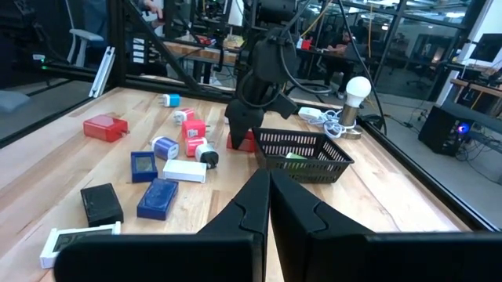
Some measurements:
To approach the blue clock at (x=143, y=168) from its side facing away from the gripper, should you come in from the left or right, in the camera's view?
=> Left.
If you guide a person facing the camera toward the blue clock by clock directions, with 12 straight ahead, is it closer to 9 o'clock or 3 o'clock?
=> 3 o'clock.
